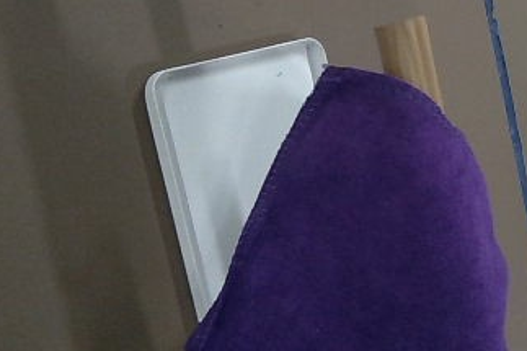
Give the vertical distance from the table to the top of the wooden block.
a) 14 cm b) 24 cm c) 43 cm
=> a)
